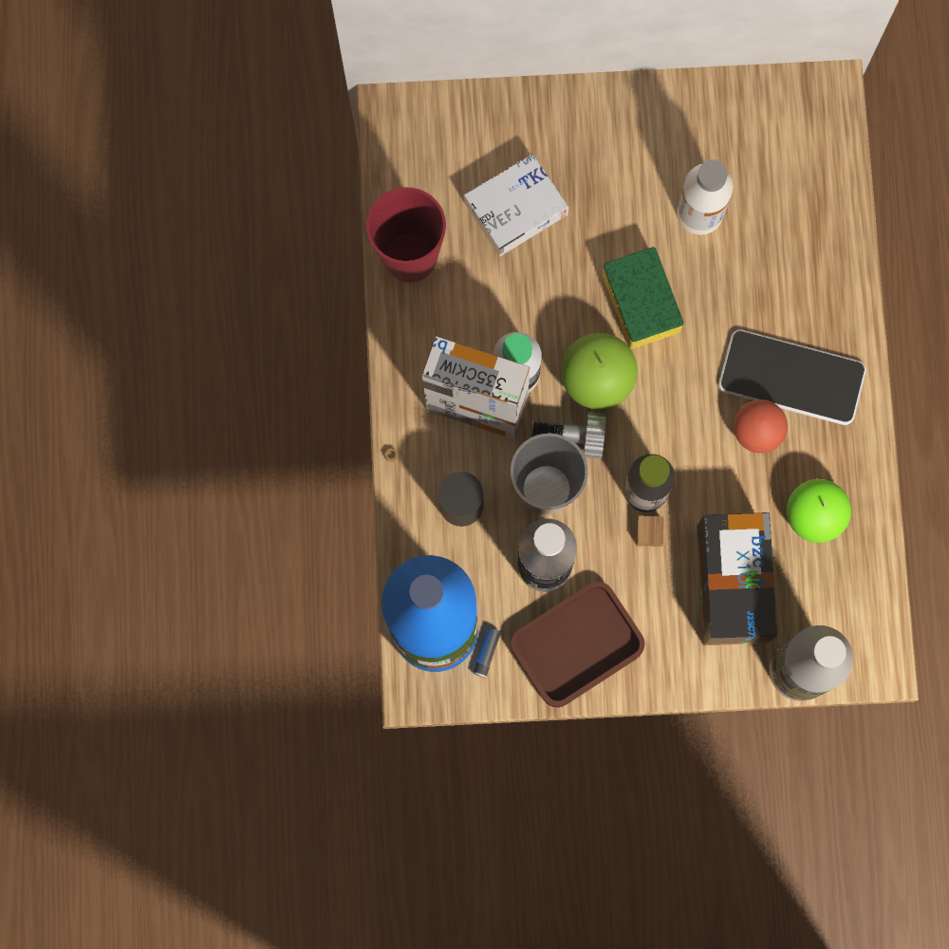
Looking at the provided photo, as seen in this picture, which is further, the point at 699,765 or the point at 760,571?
the point at 699,765

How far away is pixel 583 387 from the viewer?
6.983 ft

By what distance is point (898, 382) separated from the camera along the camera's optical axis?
2814 millimetres

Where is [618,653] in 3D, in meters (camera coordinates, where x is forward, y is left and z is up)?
(2.138, -0.148, -0.185)

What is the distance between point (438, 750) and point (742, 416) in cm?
79.4

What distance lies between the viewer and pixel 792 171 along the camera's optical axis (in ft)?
7.332

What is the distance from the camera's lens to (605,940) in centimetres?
268.1

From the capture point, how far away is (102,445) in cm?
280.6

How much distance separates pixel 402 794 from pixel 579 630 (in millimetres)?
663

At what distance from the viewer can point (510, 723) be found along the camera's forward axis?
107.62 inches

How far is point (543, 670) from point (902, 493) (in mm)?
843

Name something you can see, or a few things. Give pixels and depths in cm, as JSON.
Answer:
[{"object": "battery", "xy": [487, 652], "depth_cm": 212.8}, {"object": "box", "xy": [475, 387], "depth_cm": 202.2}]

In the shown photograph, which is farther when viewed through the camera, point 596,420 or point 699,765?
point 699,765

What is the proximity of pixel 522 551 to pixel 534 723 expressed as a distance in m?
0.750

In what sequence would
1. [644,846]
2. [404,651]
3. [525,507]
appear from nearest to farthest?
1. [404,651]
2. [525,507]
3. [644,846]

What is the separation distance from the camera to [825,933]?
268.1cm

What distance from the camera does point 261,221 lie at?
9.392 ft

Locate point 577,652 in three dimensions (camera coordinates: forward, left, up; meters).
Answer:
(2.138, -0.106, -0.184)
